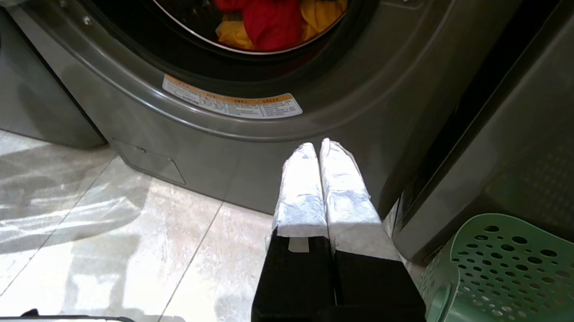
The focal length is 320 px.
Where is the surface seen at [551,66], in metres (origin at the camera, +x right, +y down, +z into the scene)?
(0.239, -0.086, 0.284)

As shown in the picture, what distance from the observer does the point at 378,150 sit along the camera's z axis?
18.20 inches

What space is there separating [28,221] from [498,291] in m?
1.010

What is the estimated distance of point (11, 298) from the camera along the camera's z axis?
2.167 feet

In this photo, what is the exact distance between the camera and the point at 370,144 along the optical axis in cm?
45.5

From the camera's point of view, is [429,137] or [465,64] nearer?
[465,64]

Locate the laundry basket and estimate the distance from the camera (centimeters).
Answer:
(507, 277), 51.9 centimeters

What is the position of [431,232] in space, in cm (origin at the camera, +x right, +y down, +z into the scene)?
(26.2, 12.9, 57.2)

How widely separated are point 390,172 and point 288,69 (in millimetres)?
224

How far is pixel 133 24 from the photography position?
19.29 inches

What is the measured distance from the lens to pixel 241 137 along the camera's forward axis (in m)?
0.526

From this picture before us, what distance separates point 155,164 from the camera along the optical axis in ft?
2.415

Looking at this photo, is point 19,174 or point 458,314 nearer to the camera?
point 458,314

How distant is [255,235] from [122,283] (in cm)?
29.5

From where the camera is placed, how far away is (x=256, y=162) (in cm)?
58.3

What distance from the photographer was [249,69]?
50.1cm

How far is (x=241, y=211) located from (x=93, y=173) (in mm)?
404

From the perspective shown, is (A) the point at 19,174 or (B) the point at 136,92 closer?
(B) the point at 136,92
